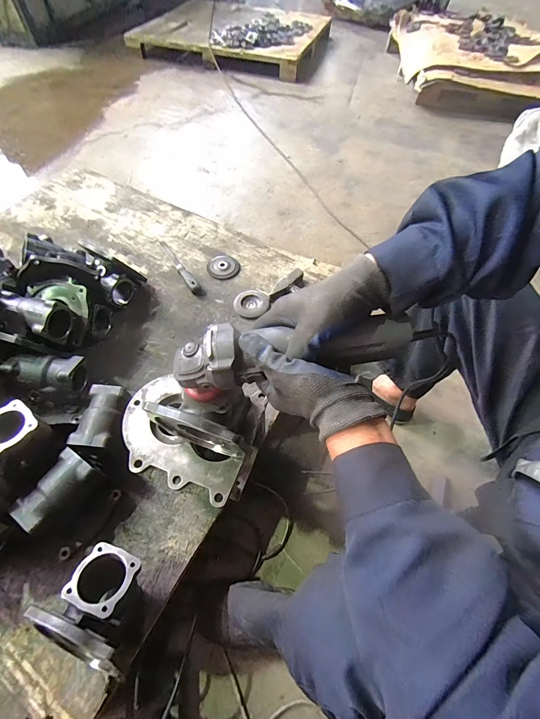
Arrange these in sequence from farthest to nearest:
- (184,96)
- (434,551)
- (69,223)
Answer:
(184,96) → (69,223) → (434,551)

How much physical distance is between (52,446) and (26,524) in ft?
0.436

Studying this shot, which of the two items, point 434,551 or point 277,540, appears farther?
point 277,540

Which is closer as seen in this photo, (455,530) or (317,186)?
(455,530)

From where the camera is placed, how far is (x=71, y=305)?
2.364 ft

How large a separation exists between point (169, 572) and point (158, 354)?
1.524 feet

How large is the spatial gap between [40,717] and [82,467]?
34.0cm

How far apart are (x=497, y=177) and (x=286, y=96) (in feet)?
7.848

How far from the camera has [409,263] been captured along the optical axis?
0.316 meters

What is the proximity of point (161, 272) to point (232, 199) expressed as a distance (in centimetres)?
64.9

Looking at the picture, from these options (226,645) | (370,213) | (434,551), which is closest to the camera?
(434,551)

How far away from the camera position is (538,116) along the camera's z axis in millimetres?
1507

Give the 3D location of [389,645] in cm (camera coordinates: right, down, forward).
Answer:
(7.4, 17.9, 19.7)

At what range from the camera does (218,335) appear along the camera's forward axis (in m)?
0.354

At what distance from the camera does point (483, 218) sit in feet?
0.952

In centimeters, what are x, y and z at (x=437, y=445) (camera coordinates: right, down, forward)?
(43.4, 22.2, 81.6)

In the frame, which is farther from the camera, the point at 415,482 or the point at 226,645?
the point at 226,645

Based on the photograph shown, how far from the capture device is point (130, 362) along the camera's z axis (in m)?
0.800

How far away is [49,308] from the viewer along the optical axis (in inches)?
25.41

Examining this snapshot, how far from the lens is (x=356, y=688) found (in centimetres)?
22.8

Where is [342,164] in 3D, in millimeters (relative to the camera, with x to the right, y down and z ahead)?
(368, -987, 1592)

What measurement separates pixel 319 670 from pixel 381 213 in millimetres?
1448

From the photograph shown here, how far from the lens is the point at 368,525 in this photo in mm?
240
